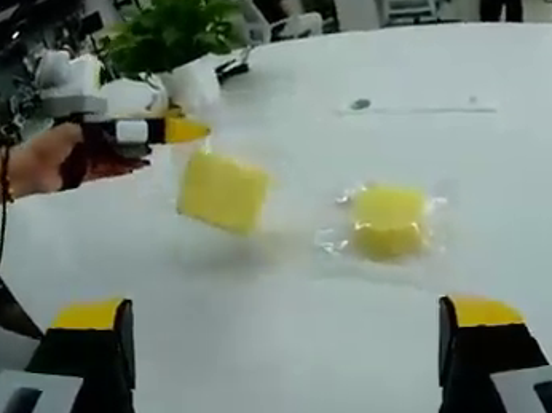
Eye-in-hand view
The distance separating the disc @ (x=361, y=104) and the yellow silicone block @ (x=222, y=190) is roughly 372 mm.
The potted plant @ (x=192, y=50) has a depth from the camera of 732 mm.
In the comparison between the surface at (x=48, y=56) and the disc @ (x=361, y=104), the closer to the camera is the surface at (x=48, y=56).
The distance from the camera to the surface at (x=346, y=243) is 366 mm.
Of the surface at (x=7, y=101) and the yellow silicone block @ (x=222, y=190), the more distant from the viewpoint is the surface at (x=7, y=101).
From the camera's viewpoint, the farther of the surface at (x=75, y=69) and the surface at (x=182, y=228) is the surface at (x=182, y=228).
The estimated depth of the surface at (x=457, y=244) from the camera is 312 mm.
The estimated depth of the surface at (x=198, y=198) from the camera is 360 mm.
